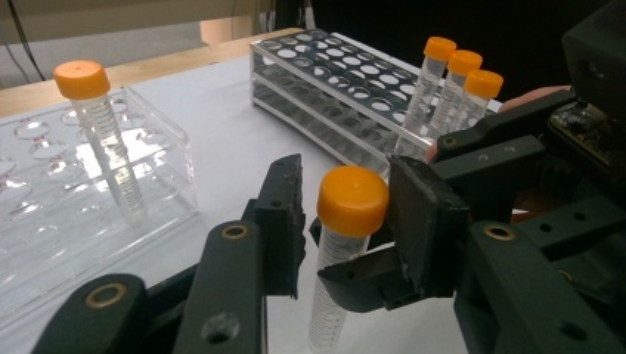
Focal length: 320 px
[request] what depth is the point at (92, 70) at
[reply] 15.1 centimeters, roughly.
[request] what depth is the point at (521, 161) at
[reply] 11.9 centimeters, roughly.
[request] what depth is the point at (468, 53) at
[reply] 21.8 centimeters, roughly.
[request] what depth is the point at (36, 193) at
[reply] 15.9 centimeters, roughly.
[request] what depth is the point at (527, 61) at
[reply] 89.5 centimeters, roughly.
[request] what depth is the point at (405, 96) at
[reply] 28.0 centimeters, roughly.
